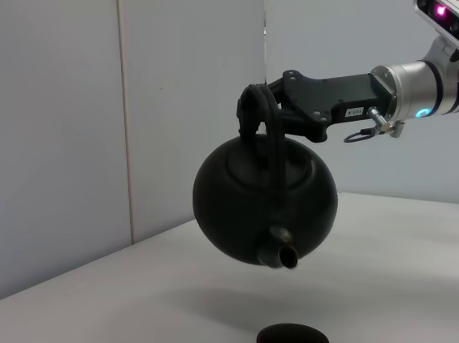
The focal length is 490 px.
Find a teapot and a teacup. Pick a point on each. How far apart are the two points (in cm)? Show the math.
Teapot: at (264, 208), depth ≈ 37.6 cm
Teacup: at (292, 341), depth ≈ 37.9 cm
Offset across the image ≈ 10.4 cm
Depth offset = 37.9 - 37.6 = 0.3 cm
Distance = sqrt(offset across the image^2 + depth offset^2) = sqrt(10.4^2 + 0.3^2) = 10.4 cm
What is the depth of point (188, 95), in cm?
76.0
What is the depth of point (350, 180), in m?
0.908
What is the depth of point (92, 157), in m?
0.612
